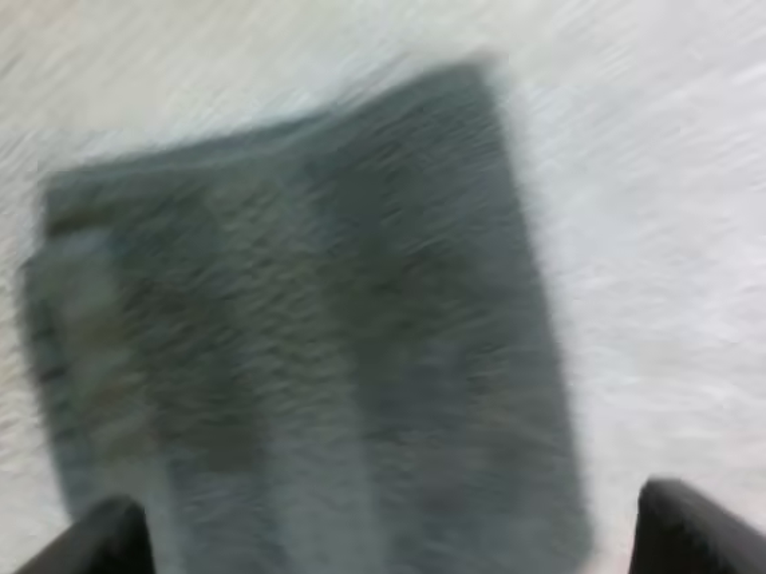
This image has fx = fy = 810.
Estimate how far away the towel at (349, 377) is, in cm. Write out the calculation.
Real size ~ 16.1 cm
Edge pixels: (56, 453), (550, 326)
Apparent size = sqrt((550 - 56)**2 + (453 - 326)**2) = 510 px
Depth = focal length * real size / apparent size = 810 * 16.1 / 510 = 25.6 cm
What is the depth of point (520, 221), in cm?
26.5
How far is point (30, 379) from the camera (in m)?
0.254
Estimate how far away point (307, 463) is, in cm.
25.9
